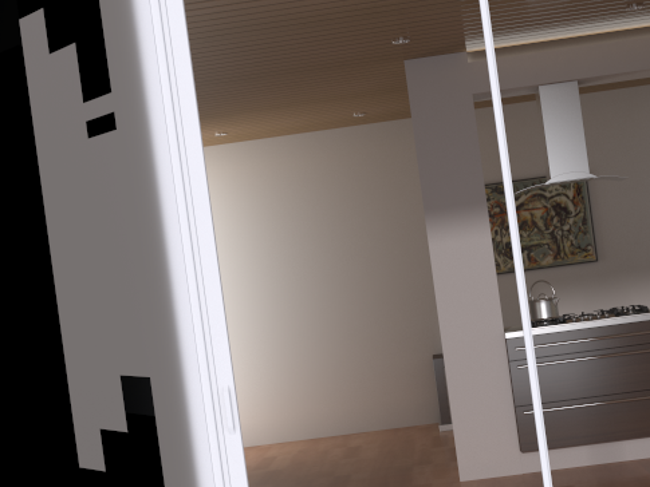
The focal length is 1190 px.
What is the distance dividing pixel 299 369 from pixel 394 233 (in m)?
1.48

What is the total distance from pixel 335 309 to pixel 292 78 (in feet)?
10.8

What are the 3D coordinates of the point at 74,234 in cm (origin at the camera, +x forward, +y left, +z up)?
(419, 87, 3)

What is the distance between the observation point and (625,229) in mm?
10296

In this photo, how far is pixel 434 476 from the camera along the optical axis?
25.5ft

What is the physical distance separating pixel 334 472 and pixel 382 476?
55cm

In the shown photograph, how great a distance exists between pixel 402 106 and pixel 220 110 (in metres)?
1.72

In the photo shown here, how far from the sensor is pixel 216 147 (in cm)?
1063

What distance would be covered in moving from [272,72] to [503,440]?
2.73 metres

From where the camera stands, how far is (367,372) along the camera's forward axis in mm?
10478

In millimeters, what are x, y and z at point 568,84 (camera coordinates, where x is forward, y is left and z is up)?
(7534, -1551, 1009)

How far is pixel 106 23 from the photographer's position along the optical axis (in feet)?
13.8

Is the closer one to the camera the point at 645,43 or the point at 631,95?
the point at 645,43

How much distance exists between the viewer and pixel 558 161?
753 centimetres

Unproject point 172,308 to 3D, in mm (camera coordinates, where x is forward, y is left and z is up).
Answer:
(4159, 532, -227)

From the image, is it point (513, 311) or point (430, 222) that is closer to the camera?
point (430, 222)

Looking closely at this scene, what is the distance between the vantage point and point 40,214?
4.21 metres

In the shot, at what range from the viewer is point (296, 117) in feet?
31.2

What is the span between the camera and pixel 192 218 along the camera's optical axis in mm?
4181

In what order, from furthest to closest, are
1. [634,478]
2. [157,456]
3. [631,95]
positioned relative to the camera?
1. [631,95]
2. [634,478]
3. [157,456]

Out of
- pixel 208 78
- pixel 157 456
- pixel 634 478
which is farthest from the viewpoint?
pixel 208 78

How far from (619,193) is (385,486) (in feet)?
13.0
